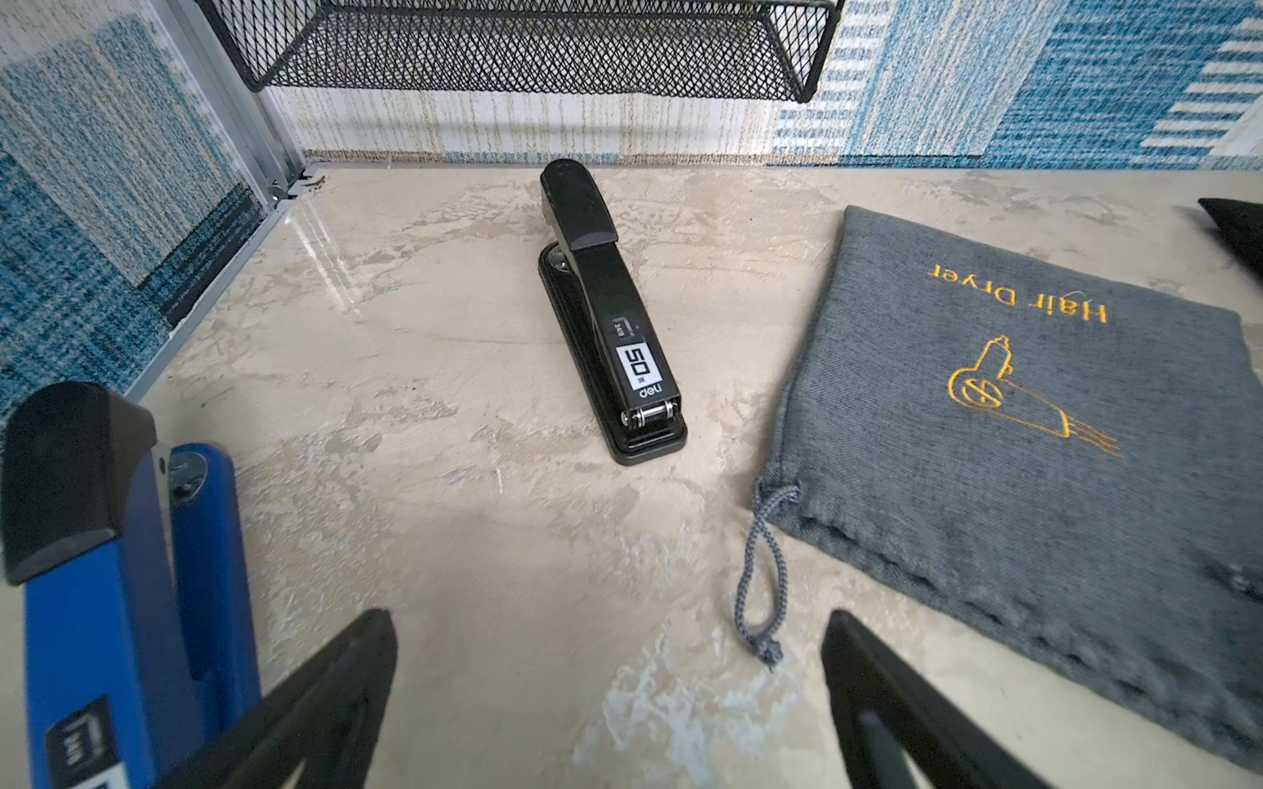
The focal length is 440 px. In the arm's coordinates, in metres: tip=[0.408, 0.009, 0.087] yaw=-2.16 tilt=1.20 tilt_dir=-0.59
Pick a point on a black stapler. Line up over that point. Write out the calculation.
Black stapler: pixel (607, 321)
Spot straight below the gripper: (607, 694)
Offset right in the image: about -0.001 m
Offset up in the image: about 0.121 m
Image right, in the arm's axes = (cos(yaw), sin(yaw)) = (cos(-2.16), sin(-2.16)) = (-0.556, -0.831)
Image up, in the arm's axes = (-sin(yaw), cos(yaw)) = (0.831, -0.556)
Move = offset right * image right + offset up * image up = -0.001 * (-0.556, -0.831) + 0.121 * (0.831, -0.556) = (0.101, -0.066) m
Goal = tip + move = (0.408, 0.009) + (0.101, -0.066) = (0.509, -0.057) m
Length of the move = sqrt(0.101^2 + (-0.066)^2) = 0.121 m
Already lined up (within 0.02 m)? 0.121 >= 0.02, so no
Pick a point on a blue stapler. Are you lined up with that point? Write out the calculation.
Blue stapler: pixel (130, 581)
Spot straight below the gripper: (607, 694)
Offset right in the image: about -0.138 m
Offset up in the image: about 0.019 m
Image right, in the arm's axes = (cos(yaw), sin(yaw)) = (cos(-2.16), sin(-2.16)) = (-0.556, -0.831)
Image up, in the arm's axes = (-sin(yaw), cos(yaw)) = (0.831, -0.556)
Move = offset right * image right + offset up * image up = -0.138 * (-0.556, -0.831) + 0.019 * (0.831, -0.556) = (0.093, 0.104) m
Goal = tip + move = (0.408, 0.009) + (0.093, 0.104) = (0.501, 0.113) m
Length of the move = sqrt(0.093^2 + 0.104^2) = 0.140 m
Lined up (within 0.02 m)? 0.140 >= 0.02, so no
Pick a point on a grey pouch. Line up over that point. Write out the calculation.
Grey pouch: pixel (1025, 444)
Spot straight below the gripper: (607, 694)
Offset right in the image: about 0.191 m
Offset up in the image: about 0.089 m
Image right, in the arm's axes = (cos(yaw), sin(yaw)) = (cos(-2.16), sin(-2.16)) = (-0.556, -0.831)
Image up, in the arm's axes = (-sin(yaw), cos(yaw)) = (0.831, -0.556)
Move = offset right * image right + offset up * image up = 0.191 * (-0.556, -0.831) + 0.089 * (0.831, -0.556) = (-0.032, -0.208) m
Goal = tip + move = (0.408, 0.009) + (-0.032, -0.208) = (0.376, -0.199) m
Length of the move = sqrt((-0.032)^2 + (-0.208)^2) = 0.210 m
Already lined up (within 0.02 m)? 0.210 >= 0.02, so no
